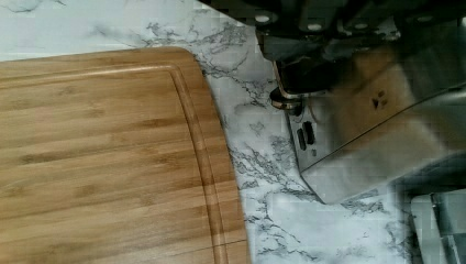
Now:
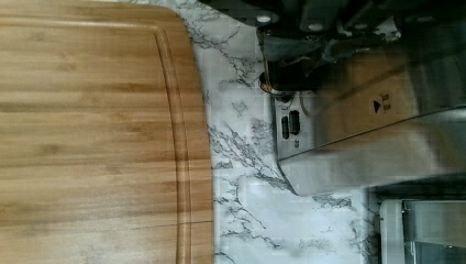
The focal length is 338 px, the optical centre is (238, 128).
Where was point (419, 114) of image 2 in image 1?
[415, 103]
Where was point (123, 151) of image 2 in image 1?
[154, 182]
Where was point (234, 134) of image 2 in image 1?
[256, 154]
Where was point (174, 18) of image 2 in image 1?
[186, 55]
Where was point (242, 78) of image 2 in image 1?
[256, 100]
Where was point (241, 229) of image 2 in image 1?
[276, 245]
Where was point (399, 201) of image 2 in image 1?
[428, 196]
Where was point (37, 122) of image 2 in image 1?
[75, 166]
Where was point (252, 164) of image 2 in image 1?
[277, 180]
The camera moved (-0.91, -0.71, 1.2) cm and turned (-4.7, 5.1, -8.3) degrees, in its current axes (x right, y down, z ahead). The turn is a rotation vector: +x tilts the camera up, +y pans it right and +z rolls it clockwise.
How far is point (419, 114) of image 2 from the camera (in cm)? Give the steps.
In image 1: (415, 103)
Lens distortion: small
Without the rotation = (415, 103) rotated by (4.7, -5.1, 8.3) degrees = (383, 99)
Disparity in x = 383 − 419 = -36 px
Pixels from centre = 383 − 238 = 145 px
Depth = (focal length × move right − pixels from centre × move ahead) / disparity = (338 × (-0.91) − 145 × 1.2) / (-36) = (-307.58 − 174) / (-36) = -481.58 / (-36) = 13.4 cm
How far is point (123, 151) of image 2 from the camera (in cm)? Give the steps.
In image 1: (154, 182)
Lens distortion: small
Without the rotation = (154, 182) rotated by (4.7, -5.1, 8.3) degrees = (117, 140)
Disparity in y = 140 − 151 = -11 px
Pixels from centre = 140 − 128 = 12 px
Depth = (focal length × move down − pixels from centre × move ahead) / disparity = (338 × (-0.71) − 12 × 1.2) / (-11) = (-239.98 − 14.4) / (-11) = -254.38 / (-11) = 23.1 cm
